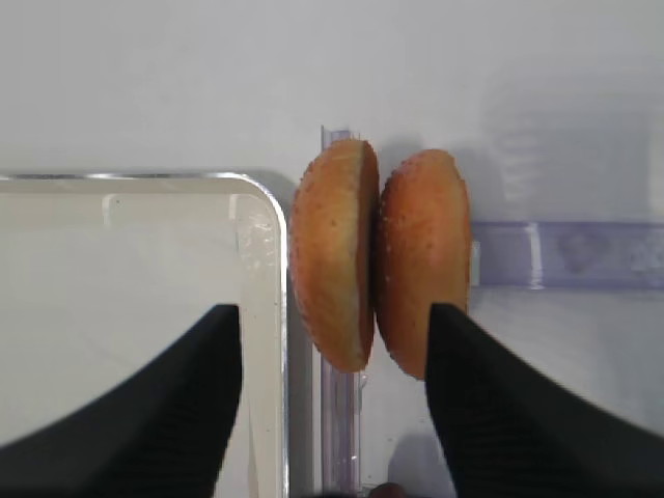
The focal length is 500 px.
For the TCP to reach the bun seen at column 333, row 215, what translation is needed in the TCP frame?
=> 0.000 metres to the right, 0.013 metres up, 0.053 metres forward
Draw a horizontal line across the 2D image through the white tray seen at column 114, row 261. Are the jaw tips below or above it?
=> below
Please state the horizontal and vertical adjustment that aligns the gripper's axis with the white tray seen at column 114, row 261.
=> 0.127 metres to the left, 0.057 metres down
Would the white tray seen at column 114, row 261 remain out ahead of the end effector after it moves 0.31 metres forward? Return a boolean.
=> false
